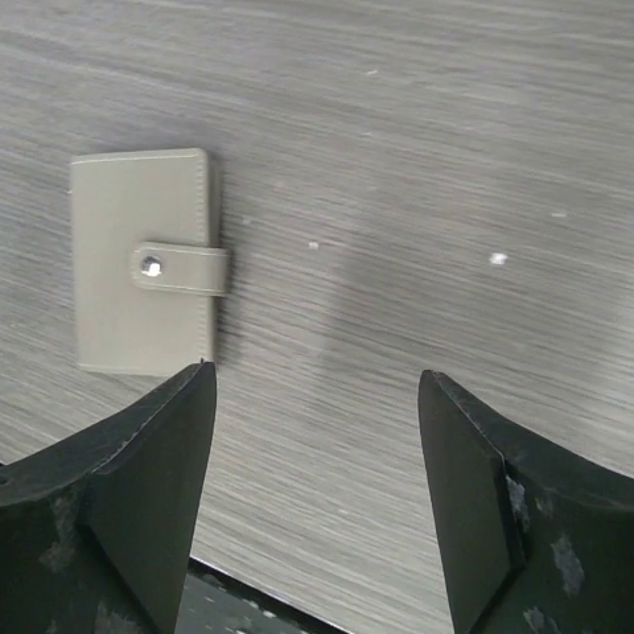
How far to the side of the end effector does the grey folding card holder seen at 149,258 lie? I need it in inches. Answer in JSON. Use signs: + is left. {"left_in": 3.1}
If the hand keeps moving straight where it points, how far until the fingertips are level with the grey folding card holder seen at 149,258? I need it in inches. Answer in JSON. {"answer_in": 4.3}
